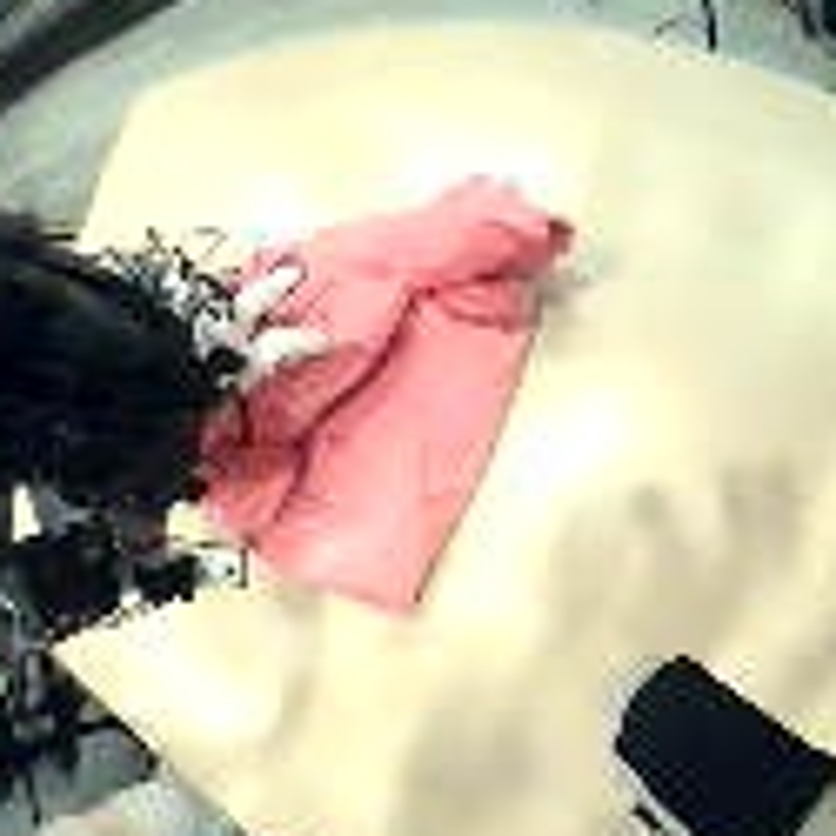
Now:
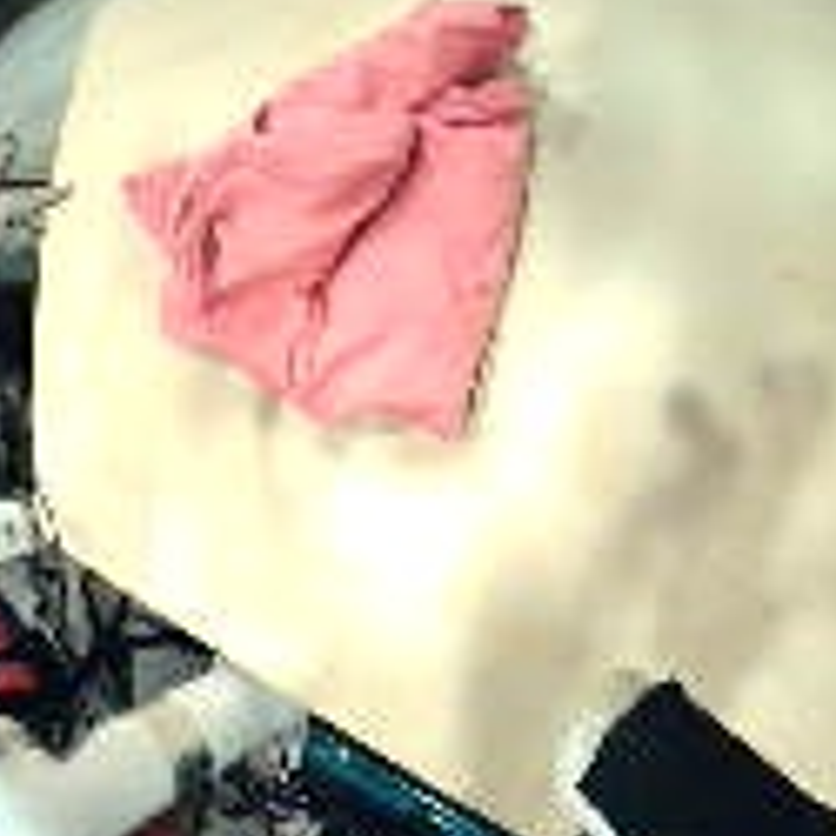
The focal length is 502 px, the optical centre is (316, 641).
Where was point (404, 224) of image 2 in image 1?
[396, 405]
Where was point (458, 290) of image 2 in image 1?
[427, 492]
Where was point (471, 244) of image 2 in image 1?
[451, 445]
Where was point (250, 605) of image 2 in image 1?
[202, 723]
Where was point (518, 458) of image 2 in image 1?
[458, 642]
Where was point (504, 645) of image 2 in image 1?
[429, 801]
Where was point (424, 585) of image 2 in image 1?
[362, 737]
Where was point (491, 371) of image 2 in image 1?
[444, 560]
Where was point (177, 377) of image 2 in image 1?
hidden
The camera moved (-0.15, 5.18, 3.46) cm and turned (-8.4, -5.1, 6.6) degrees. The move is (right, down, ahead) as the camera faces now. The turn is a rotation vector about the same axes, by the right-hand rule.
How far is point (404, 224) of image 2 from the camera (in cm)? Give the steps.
Match in image 1: (396, 405)
Lens distortion: too large to triangulate
Estimated depth ~ 24.1 cm
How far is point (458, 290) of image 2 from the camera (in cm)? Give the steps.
Match in image 1: (427, 492)
Lens distortion: too large to triangulate
Estimated depth ~ 24.2 cm
